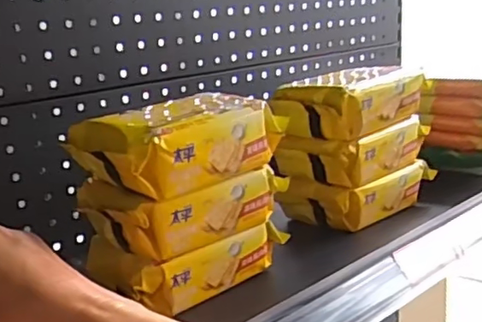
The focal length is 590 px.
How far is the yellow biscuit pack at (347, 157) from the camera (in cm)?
59.4
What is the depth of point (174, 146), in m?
0.414
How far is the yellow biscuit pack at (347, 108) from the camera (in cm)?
56.4
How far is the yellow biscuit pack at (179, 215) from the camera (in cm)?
46.5
